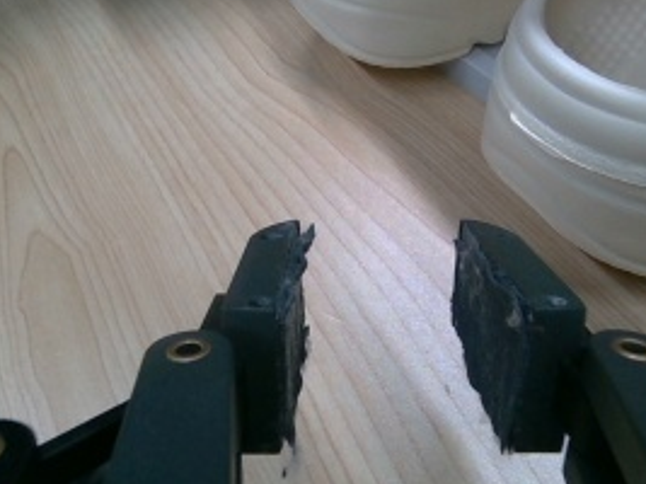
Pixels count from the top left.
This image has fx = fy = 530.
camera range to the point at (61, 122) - 25cm
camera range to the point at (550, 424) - 8cm
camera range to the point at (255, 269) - 9cm
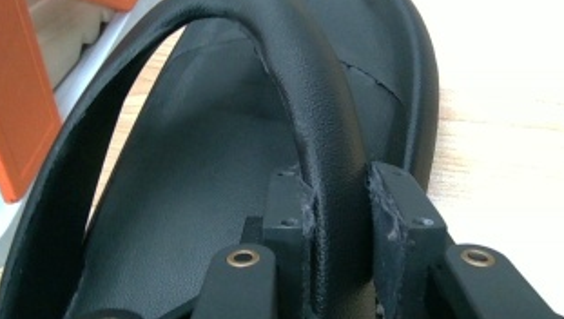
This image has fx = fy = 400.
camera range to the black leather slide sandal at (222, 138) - 17cm
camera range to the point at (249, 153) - 16cm
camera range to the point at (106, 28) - 21cm
